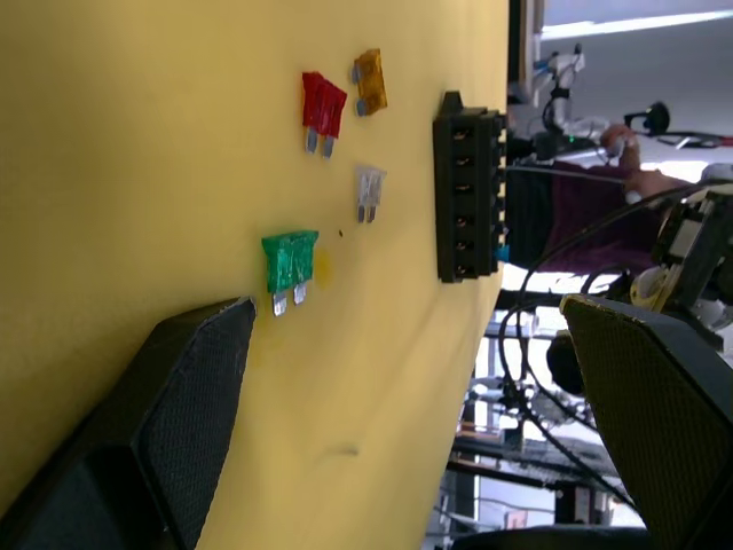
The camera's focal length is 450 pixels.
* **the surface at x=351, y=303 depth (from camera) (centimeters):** 15
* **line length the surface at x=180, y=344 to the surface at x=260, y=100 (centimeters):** 6
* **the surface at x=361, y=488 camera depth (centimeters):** 17
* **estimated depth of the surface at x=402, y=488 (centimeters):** 22
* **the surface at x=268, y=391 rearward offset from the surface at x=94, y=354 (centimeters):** 4
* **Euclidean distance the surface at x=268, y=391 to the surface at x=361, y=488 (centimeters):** 8
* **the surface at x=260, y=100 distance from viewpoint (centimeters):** 10
